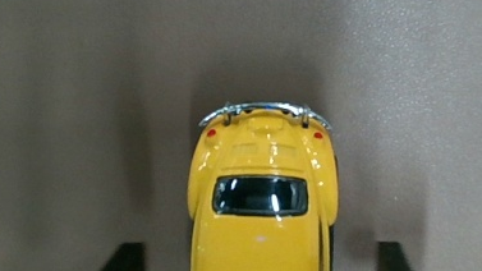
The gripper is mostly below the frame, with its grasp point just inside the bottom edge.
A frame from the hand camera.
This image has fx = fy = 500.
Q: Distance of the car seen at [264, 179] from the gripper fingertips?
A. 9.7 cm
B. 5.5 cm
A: B
